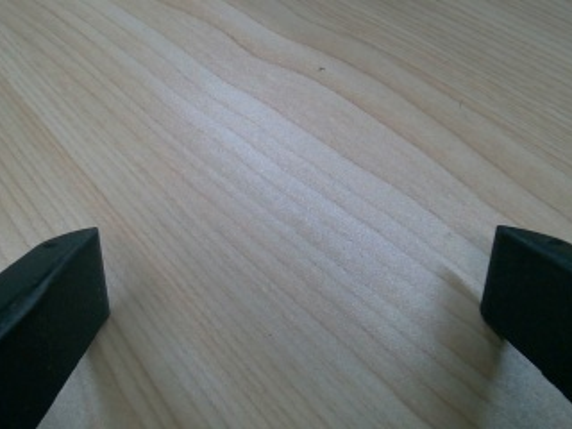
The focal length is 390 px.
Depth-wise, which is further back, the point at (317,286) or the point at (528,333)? The point at (317,286).
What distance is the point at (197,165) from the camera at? 11.0cm.
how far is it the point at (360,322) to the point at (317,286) 1.3cm.
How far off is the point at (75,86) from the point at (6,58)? 3.0cm.
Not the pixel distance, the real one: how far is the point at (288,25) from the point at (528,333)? 11.6cm.
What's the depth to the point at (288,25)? 13.6cm.
